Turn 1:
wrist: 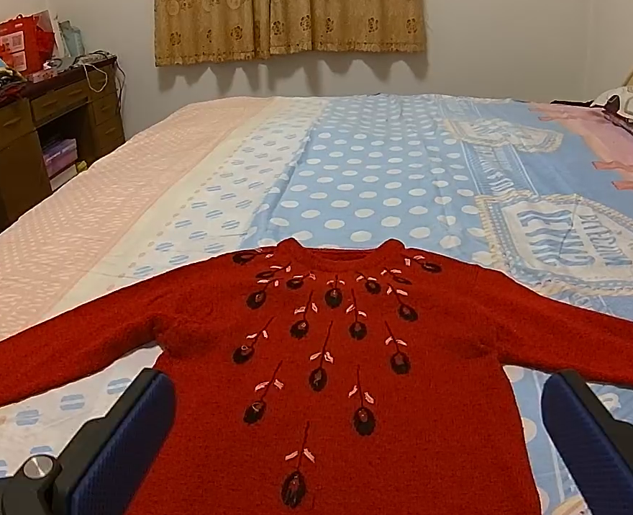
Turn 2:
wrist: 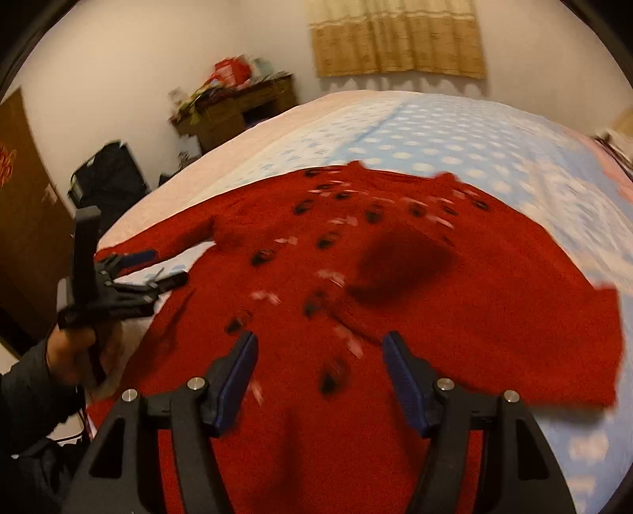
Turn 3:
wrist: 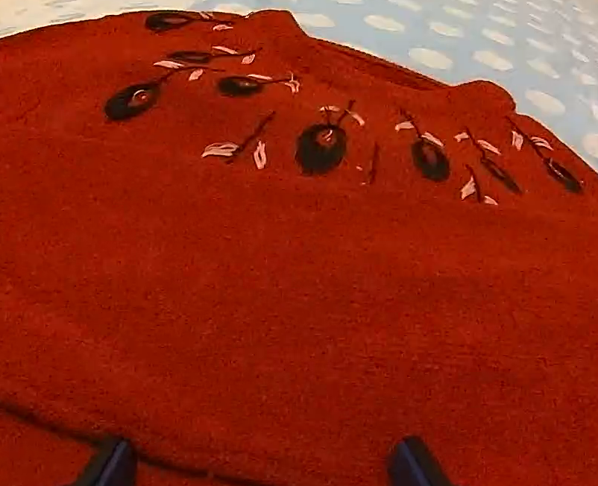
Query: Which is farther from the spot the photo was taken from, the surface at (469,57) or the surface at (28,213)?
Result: surface at (469,57)
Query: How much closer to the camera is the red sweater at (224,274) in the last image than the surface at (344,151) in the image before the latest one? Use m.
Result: 0.31
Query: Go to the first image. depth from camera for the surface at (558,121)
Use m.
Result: 1.21
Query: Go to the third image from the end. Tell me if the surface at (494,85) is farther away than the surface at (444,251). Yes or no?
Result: Yes.
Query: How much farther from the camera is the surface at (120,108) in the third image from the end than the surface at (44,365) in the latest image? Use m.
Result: 2.54
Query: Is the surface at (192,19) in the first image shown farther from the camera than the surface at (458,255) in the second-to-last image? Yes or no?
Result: Yes.
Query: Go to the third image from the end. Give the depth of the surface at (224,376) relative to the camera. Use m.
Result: 0.44
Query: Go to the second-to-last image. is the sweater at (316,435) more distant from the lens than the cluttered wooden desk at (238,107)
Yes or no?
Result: No.
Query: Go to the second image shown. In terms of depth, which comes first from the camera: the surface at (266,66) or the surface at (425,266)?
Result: surface at (425,266)
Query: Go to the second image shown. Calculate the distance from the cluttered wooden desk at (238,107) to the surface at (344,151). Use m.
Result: 1.84
